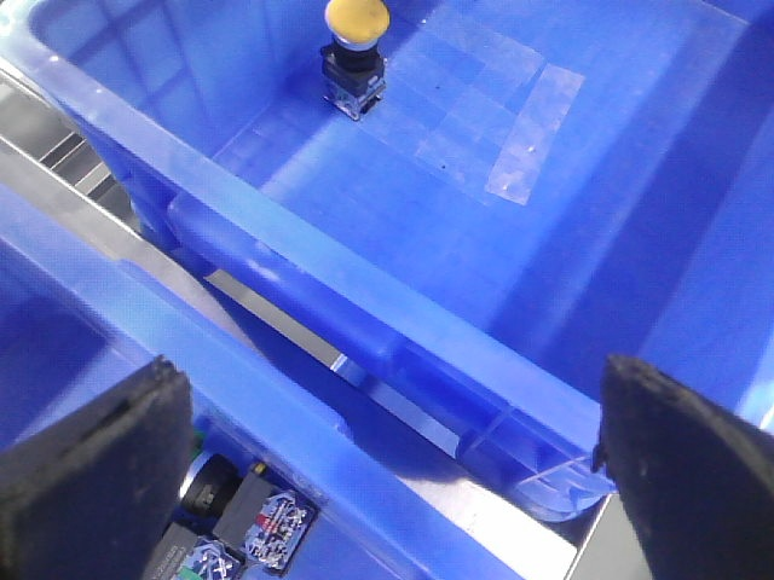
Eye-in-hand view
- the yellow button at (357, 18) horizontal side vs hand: left
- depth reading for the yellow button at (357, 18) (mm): 348
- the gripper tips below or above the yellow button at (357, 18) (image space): below
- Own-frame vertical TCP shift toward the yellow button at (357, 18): up
